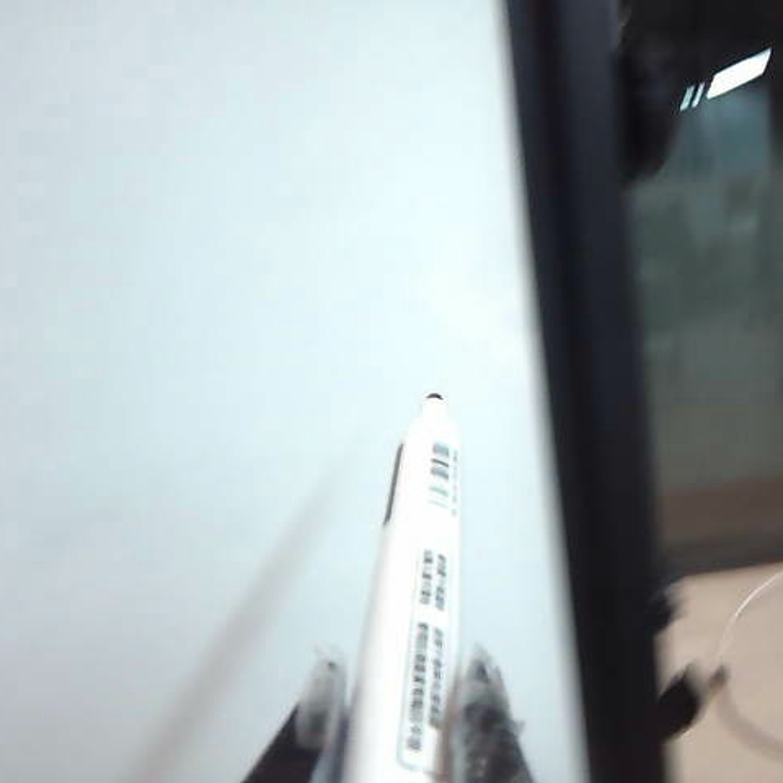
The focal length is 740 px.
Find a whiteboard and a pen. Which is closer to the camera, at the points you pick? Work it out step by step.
Whiteboard: pixel (186, 327), depth: about 26.8 cm
Pen: pixel (416, 589), depth: about 10.8 cm
Comparison: 10.8 < 26.8
Closer: pen
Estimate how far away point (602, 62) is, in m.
0.254
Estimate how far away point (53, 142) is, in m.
0.255
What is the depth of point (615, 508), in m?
0.283
